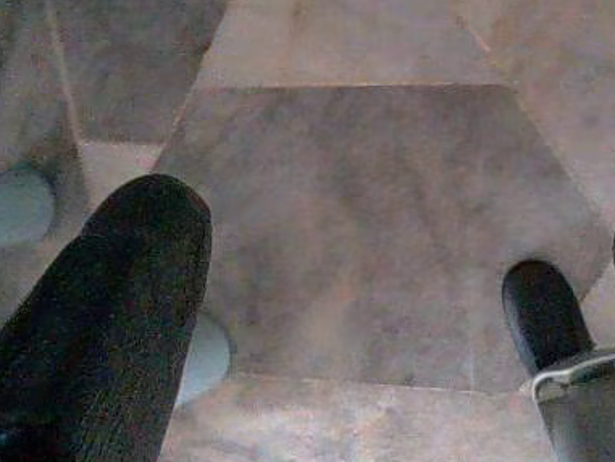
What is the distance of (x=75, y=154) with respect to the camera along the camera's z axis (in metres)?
0.76

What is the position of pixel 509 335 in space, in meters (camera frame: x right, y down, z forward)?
(0.195, 0.101, 0.630)

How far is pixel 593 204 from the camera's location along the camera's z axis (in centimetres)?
59.7

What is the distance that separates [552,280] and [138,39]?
1.632 feet

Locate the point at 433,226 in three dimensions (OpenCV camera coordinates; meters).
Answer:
(0.124, -0.004, 0.640)

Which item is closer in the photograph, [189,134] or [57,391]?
[57,391]

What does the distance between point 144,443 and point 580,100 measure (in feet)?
1.95

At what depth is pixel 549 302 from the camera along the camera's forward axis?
58.3 cm

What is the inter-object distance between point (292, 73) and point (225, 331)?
282mm

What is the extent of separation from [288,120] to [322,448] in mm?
343

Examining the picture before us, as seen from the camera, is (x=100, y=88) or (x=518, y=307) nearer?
(x=518, y=307)

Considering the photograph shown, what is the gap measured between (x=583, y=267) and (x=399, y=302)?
0.596ft

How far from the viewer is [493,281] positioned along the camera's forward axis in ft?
2.06

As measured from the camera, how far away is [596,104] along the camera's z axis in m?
0.58

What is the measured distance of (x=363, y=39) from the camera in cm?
63.5

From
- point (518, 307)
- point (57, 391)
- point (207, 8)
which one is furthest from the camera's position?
point (207, 8)

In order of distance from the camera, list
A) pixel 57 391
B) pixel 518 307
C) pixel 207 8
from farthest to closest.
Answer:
pixel 207 8 → pixel 518 307 → pixel 57 391

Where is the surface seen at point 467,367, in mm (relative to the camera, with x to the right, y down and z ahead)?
(157, 134, 646)

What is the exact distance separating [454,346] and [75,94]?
49.5 cm

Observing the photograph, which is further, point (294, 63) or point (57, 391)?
point (294, 63)

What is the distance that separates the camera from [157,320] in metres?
0.08

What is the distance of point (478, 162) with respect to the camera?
2.030 feet

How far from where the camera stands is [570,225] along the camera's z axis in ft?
1.98
